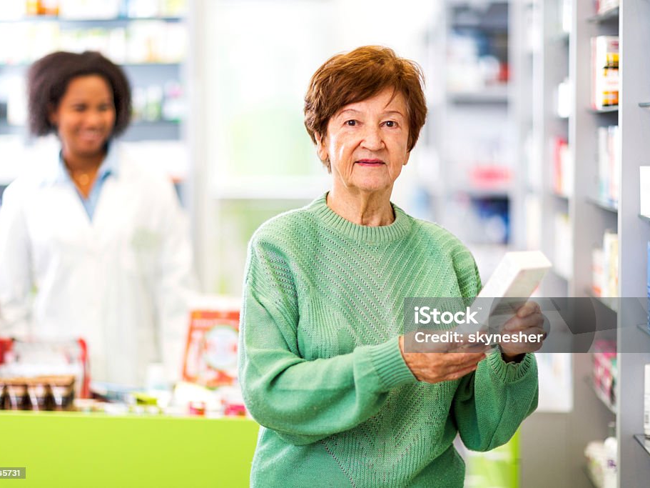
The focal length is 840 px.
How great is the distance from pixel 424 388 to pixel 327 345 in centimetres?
24

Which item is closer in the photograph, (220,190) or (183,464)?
(183,464)

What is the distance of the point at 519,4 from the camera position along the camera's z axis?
5.35 m

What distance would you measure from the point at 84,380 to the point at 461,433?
4.99 ft

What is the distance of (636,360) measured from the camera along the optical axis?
2558 millimetres

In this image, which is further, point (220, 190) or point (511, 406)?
point (220, 190)

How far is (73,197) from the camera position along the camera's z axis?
3.35 metres

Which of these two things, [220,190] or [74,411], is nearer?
[74,411]

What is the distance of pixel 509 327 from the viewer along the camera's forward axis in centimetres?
162

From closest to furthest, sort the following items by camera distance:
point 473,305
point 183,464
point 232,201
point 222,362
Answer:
point 473,305 < point 183,464 < point 222,362 < point 232,201

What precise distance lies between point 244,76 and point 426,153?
170cm

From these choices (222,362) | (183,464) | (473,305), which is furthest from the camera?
(222,362)

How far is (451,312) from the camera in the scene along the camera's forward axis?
1779 millimetres

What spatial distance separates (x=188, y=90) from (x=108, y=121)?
1980 millimetres

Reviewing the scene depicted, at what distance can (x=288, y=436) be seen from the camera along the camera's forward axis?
1762 millimetres

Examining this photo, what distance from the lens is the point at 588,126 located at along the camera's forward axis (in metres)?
3.37

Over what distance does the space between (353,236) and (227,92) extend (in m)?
5.55

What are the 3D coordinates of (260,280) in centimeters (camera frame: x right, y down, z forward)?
(-13, 8, 177)

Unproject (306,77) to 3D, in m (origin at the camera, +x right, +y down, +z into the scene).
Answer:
(-0.16, -1.41, 7.15)

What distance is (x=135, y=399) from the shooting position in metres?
2.73

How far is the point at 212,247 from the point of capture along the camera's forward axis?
599 cm

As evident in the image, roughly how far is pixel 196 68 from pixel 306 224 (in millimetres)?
3773

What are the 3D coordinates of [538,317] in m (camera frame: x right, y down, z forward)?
(0.41, 0.14, 1.61)
